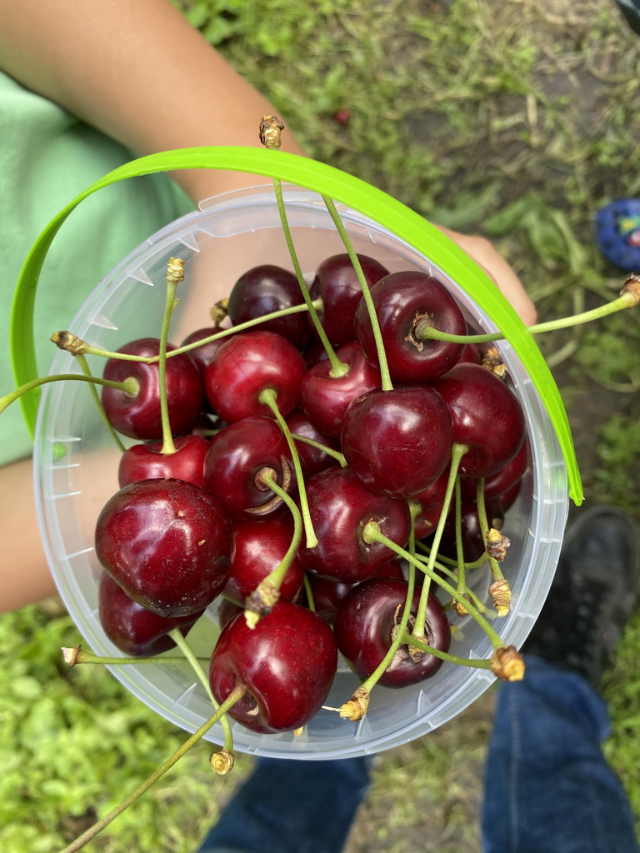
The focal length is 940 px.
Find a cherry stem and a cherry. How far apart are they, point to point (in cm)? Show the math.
Cherry stem: at (202, 341), depth ≈ 20.2 cm
Cherry: at (166, 544), depth ≈ 18.1 cm
Gap across the image ≈ 4.2 cm
Depth gap = 20.2 - 18.1 = 2.1 cm
Distance = sqrt(gap across the image^2 + depth gap^2) = sqrt(4.2^2 + 2.1^2) = 4.7 cm
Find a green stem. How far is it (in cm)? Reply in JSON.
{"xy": [304, 288], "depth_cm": 19.4}
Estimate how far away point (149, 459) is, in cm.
20.6
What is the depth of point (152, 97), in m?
0.246
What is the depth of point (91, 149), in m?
0.275
